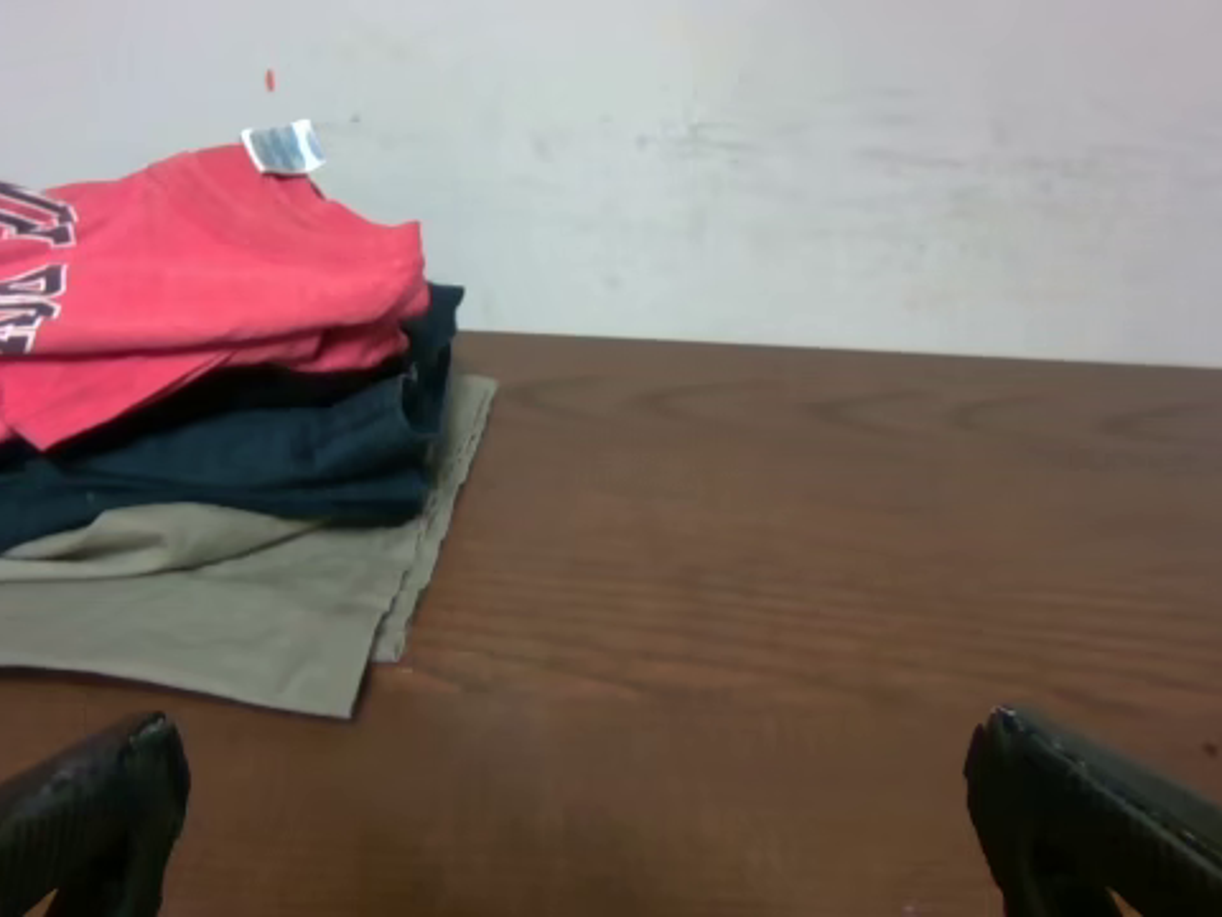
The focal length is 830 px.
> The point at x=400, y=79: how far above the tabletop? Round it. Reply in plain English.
It's 17 centimeters up.
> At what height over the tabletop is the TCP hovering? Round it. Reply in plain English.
I'd estimate 16 centimeters.
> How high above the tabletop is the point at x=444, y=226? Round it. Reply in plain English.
It's 7 centimeters up.
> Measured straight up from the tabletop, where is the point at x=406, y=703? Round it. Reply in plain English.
Its height is 0 centimeters.
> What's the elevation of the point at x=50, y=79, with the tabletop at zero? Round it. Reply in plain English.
It's 15 centimeters up.
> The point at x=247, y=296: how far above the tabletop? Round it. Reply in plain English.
Its height is 12 centimeters.
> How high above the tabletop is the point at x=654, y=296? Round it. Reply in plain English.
It's 3 centimeters up.
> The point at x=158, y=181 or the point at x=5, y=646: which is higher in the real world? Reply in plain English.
The point at x=158, y=181 is higher.
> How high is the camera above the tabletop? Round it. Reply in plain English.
The camera is at 24 centimeters.
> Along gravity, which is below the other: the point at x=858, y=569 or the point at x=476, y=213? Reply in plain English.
The point at x=858, y=569 is lower.
